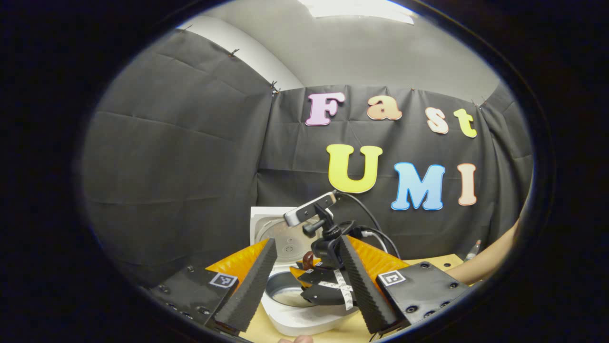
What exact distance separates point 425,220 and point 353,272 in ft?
2.99

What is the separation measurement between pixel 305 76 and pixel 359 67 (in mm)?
1011

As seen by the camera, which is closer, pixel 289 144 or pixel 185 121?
pixel 185 121

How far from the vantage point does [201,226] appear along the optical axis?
0.64m

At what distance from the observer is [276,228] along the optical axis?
0.39m

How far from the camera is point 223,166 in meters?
0.81

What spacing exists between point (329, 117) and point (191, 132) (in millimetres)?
904

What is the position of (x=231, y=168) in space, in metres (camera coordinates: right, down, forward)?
(-0.454, -0.041, 0.865)

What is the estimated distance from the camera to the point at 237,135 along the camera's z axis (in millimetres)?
891

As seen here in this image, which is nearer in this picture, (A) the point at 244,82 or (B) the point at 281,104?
(A) the point at 244,82

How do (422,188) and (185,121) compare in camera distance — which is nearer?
(185,121)

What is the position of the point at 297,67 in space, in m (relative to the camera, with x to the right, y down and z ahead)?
(-0.133, -2.122, 2.046)

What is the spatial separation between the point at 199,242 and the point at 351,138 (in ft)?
3.88

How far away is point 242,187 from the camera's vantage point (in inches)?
37.22

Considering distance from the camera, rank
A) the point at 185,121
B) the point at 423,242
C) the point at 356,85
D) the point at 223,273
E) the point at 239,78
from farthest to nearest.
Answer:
the point at 356,85
the point at 239,78
the point at 423,242
the point at 185,121
the point at 223,273

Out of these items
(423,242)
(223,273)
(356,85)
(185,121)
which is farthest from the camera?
(356,85)

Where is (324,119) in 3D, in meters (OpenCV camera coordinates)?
(0.139, -0.455, 1.040)

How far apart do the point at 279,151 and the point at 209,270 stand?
41.75 inches

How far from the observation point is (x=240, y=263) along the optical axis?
0.09 metres

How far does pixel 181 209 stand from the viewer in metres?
0.55

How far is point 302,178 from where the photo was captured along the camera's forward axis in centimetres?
99.8

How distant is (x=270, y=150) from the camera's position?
110.2 centimetres

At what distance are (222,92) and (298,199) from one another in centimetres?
93.1
